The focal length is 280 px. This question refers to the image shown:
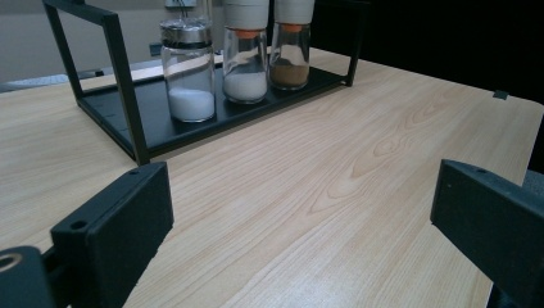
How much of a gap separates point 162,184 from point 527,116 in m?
0.59

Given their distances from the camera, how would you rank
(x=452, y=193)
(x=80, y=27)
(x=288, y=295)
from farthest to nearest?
(x=80, y=27) → (x=288, y=295) → (x=452, y=193)

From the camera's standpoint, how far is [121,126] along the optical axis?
329 millimetres

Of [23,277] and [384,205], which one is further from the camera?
[384,205]

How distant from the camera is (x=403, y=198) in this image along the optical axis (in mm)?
261

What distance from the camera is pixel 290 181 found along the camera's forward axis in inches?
10.73

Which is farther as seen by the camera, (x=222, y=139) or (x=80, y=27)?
(x=80, y=27)

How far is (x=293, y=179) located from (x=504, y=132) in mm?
337

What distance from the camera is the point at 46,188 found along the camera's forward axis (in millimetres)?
246

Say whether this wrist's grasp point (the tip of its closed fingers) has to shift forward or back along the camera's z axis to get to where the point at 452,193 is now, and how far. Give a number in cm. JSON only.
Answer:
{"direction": "back", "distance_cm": 2.5}

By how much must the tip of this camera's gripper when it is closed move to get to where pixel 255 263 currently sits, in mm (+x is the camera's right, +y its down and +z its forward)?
(-21, 68, 79)

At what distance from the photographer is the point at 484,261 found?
77 mm

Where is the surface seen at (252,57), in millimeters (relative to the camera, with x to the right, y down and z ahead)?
(-27, -130, 372)

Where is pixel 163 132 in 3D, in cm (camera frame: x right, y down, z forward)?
(-12.4, -2.5, 32.0)

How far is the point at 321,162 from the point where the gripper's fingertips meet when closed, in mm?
197

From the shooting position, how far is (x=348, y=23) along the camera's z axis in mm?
1054

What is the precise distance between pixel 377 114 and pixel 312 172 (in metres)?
0.20

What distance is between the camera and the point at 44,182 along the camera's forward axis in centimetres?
25.1

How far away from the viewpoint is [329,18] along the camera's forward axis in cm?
110.7

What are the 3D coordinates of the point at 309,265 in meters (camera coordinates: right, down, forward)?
(0.026, 0.077, 0.193)

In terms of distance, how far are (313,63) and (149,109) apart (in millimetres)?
417

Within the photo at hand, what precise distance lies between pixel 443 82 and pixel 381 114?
10.80 inches

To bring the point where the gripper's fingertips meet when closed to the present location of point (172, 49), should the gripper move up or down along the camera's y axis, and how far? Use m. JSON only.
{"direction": "up", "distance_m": 0.119}

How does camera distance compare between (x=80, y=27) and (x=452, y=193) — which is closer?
(x=452, y=193)

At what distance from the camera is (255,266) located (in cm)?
19.1

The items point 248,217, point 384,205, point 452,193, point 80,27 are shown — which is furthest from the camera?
point 80,27

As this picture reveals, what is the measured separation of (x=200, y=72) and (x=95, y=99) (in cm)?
18.1
